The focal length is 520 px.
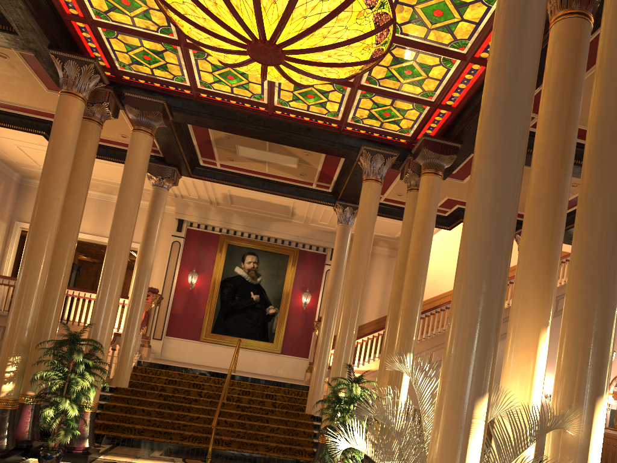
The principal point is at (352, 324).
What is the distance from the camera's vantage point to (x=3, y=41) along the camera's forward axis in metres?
7.52

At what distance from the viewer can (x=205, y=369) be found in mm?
13064

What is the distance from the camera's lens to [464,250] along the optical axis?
3.49 meters

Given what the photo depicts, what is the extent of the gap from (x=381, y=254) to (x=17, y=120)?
35.1ft

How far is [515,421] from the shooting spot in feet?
11.9

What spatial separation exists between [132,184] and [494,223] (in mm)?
6958

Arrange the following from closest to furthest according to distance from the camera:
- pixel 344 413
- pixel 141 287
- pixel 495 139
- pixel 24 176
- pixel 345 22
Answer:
pixel 495 139 → pixel 345 22 → pixel 344 413 → pixel 141 287 → pixel 24 176

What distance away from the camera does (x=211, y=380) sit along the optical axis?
12353mm

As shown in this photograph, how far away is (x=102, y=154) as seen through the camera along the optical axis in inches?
468

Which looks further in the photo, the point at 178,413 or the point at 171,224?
the point at 171,224

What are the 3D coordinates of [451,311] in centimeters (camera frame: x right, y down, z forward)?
(68, -9, 349)

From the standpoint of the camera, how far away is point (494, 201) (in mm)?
3420

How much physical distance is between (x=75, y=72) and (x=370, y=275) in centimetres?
1127

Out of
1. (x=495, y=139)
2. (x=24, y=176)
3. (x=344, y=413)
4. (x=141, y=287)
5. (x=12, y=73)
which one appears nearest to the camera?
(x=495, y=139)

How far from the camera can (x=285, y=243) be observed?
17.0 metres

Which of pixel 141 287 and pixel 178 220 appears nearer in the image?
pixel 141 287

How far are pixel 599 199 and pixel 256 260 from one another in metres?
14.1

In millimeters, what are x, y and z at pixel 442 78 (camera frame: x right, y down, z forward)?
(1233, -3405, 7230)

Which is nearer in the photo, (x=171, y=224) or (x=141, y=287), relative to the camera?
(x=141, y=287)

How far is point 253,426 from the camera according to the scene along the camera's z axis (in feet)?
36.2

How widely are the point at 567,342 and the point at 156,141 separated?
9.42m

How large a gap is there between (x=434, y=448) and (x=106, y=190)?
15.8 meters

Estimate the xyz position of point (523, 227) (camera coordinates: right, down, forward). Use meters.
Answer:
(1.50, -0.84, 4.55)
